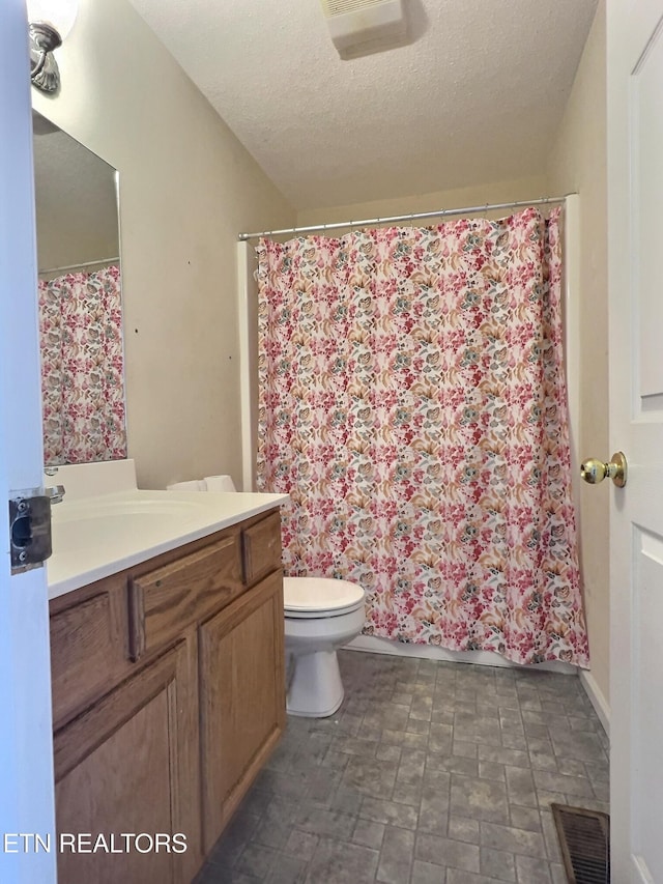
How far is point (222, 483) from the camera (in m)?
1.816
